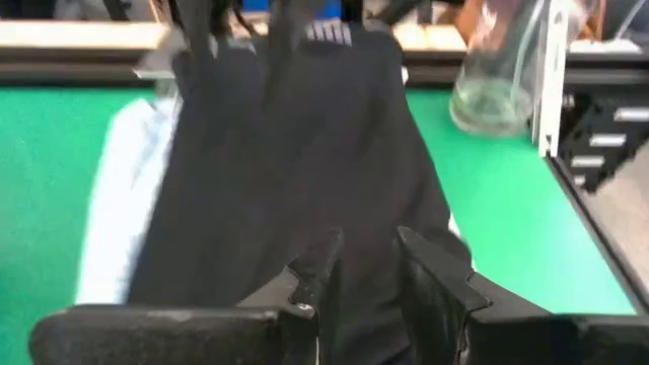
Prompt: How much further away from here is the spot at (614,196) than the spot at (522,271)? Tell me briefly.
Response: Approximately 1.100 m.

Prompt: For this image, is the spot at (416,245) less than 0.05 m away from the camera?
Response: no

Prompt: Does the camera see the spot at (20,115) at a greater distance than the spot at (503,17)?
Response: yes

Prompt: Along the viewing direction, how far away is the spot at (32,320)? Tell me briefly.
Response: Roughly 0.223 m.

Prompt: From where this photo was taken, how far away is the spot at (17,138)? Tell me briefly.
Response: Roughly 0.335 m from the viewpoint.

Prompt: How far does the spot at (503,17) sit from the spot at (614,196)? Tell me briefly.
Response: It comes to 1.500 m.

